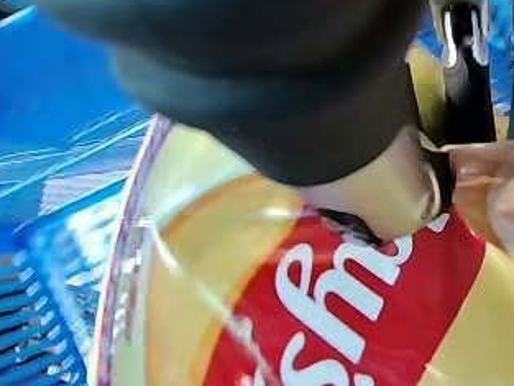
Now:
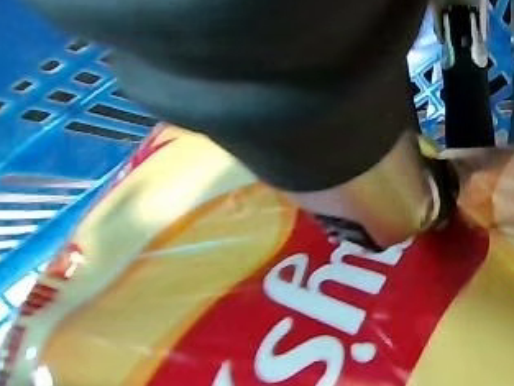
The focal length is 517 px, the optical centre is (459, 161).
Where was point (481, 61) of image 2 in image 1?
on the gripper
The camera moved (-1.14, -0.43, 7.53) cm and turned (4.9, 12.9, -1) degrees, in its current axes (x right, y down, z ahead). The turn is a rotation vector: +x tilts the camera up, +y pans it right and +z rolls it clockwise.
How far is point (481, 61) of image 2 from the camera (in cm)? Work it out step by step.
Same point in image 1: it moves with the camera, so can't triangulate
Estimated depth ≈ 13.3 cm
